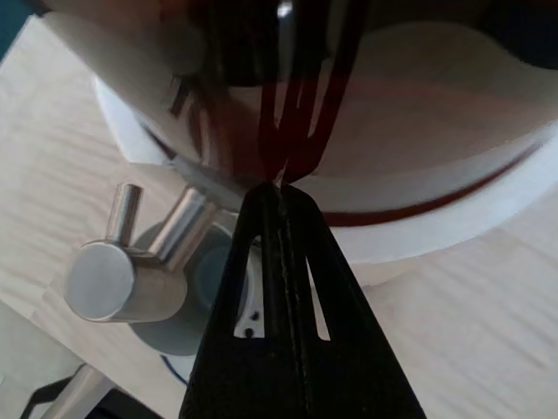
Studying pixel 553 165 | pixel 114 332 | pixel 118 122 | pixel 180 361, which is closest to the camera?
pixel 553 165

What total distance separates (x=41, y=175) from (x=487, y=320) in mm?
418

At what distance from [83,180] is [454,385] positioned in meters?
0.367

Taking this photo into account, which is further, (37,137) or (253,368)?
(37,137)

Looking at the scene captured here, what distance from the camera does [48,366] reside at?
117.9cm

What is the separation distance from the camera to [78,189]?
431 mm

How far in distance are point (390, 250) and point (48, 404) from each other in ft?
3.366

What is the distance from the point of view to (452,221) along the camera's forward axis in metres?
0.158

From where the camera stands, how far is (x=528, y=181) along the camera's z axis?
156 millimetres

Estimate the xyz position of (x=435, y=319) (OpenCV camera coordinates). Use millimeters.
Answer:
(121, 86, 376)

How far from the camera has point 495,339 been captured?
36.9 cm

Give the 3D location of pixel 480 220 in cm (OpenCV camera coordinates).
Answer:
(6.4, 0.4, 15.6)

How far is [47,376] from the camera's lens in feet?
3.847

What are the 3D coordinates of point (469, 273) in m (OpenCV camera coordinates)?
(0.149, 0.051, 0.380)

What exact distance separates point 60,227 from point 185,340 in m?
0.241

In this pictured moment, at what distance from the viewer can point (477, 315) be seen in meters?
0.373

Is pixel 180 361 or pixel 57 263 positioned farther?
pixel 57 263

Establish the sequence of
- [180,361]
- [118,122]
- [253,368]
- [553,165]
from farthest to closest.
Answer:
[180,361]
[118,122]
[553,165]
[253,368]

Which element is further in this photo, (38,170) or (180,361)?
(38,170)

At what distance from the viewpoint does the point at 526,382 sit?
361 mm

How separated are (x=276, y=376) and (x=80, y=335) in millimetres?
384

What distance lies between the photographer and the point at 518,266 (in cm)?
37.7
